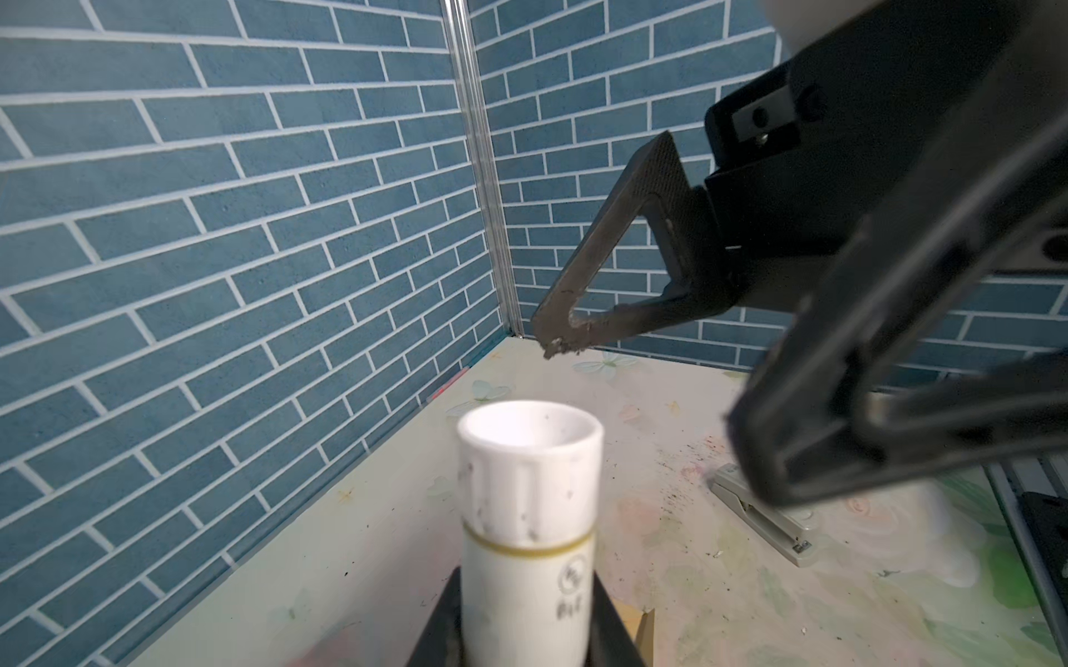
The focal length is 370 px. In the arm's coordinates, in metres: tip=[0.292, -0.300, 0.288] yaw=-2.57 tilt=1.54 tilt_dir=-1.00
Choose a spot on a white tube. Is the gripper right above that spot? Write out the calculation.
White tube: at (529, 479)
Where the gripper would land: (516, 581)
Gap right in the image ≈ 0.009 m
Gap up in the image ≈ -0.017 m (measured in the arm's xy plane; from this camera angle, the point appears above the landing spot)
Image right, in the arm's axes = (cos(yaw), sin(yaw)) = (cos(-2.57), sin(-2.57)) = (-0.841, -0.541)
Image up, in the arm's axes = (-sin(yaw), cos(yaw)) = (0.541, -0.841)
Move = gap right × image right + gap up × image up = 0.009 × (-0.841, -0.541) + (-0.017) × (0.541, -0.841) = (-0.017, 0.009) m
Target = tip + move = (0.292, -0.300) + (-0.017, 0.009) = (0.275, -0.291) m
Distance to move = √((-0.017)² + 0.009²) = 0.019 m
Lined up (within 0.02 m)? 0.019 < 0.02, so yes
